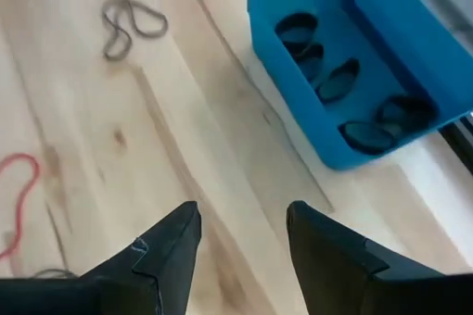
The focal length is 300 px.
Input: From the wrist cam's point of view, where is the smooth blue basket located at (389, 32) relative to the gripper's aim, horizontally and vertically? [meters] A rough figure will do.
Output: right 0.15; up 0.07
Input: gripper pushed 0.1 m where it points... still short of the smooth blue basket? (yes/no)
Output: Yes
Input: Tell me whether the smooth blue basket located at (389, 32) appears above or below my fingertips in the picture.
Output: Above
